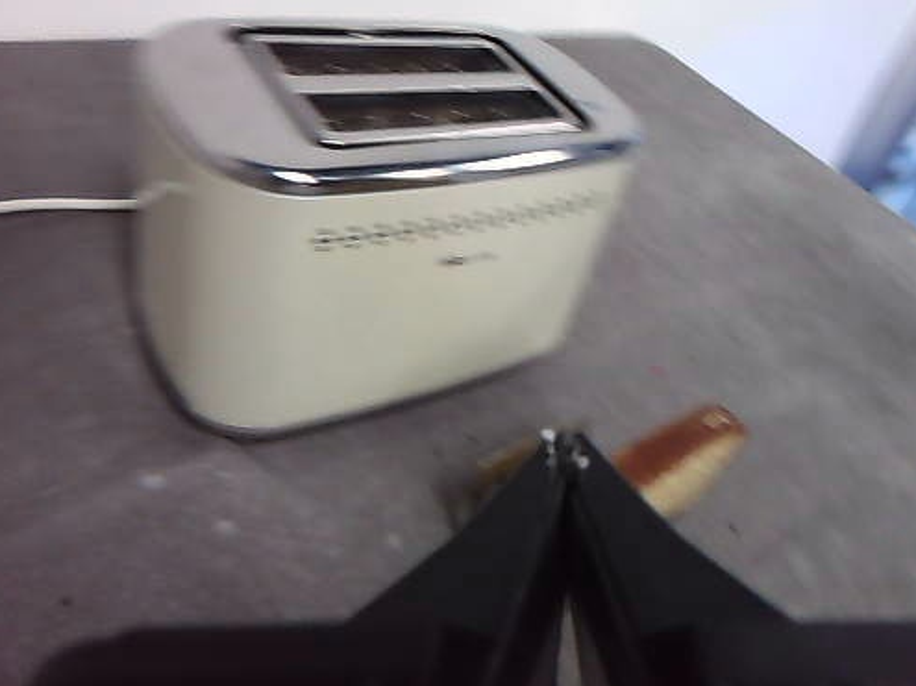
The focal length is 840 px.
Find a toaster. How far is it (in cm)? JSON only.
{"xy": [380, 200], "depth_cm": 36.8}
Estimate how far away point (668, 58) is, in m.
1.108
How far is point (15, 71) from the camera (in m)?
0.641
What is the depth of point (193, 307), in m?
0.400
